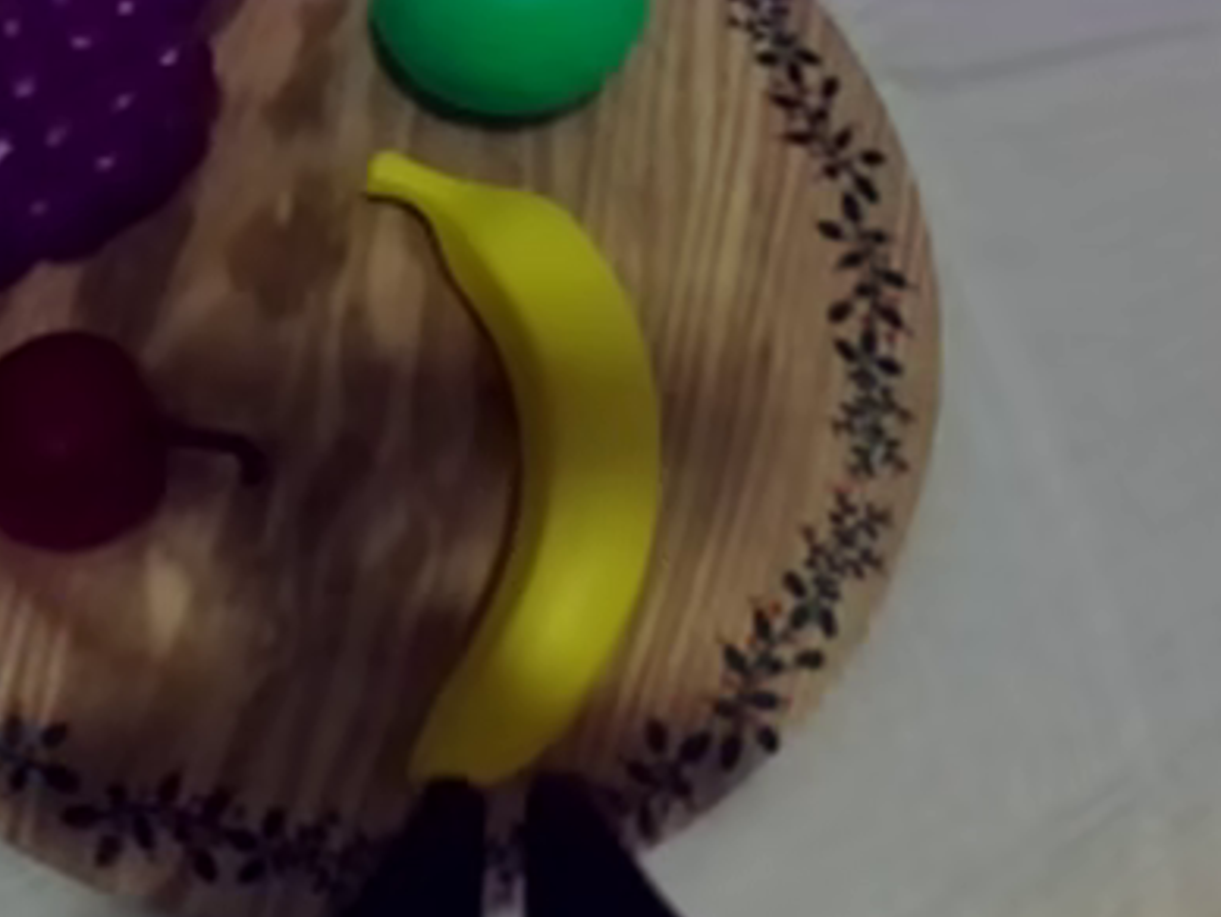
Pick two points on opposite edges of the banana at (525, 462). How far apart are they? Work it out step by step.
Physical size ≈ 12.4 cm
Opposite edges: (505, 190), (546, 744)
Size in the image = √((546 − 505)² + (744 − 190)²) = 556 px
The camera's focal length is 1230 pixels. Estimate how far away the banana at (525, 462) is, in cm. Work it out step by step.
Distance = focal length × physical size / size in the image = 1230 × 12.4 / 556 = 27.4 cm
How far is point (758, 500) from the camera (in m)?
0.29
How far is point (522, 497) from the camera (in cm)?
26.8
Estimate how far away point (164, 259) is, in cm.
27.3
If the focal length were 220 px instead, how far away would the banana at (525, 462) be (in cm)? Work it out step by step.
Distance = focal length × physical size / size in the image = 220 × 12.4 / 556 = 4.9 cm
